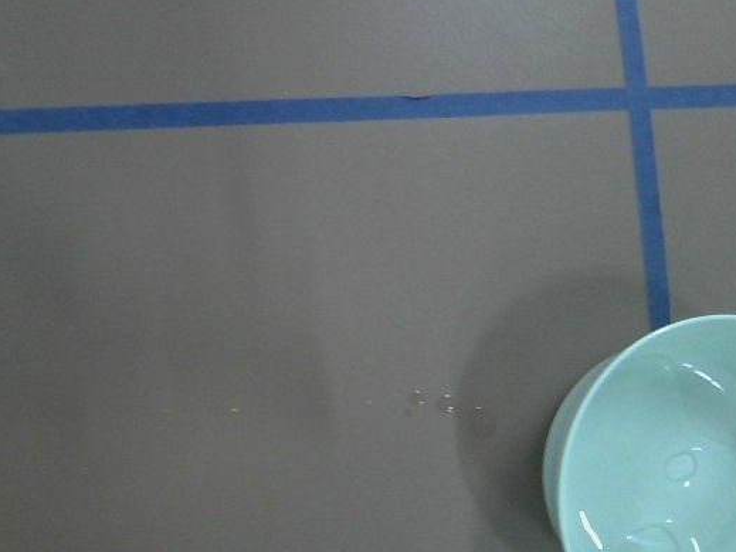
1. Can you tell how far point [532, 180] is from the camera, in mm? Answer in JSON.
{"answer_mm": 273}
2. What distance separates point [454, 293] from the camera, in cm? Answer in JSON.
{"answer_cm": 26.5}
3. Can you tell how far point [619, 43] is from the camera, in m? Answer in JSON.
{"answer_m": 0.283}
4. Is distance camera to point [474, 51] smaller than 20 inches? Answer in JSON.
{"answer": true}
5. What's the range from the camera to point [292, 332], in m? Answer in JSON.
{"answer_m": 0.256}
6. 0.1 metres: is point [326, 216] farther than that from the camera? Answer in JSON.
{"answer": true}
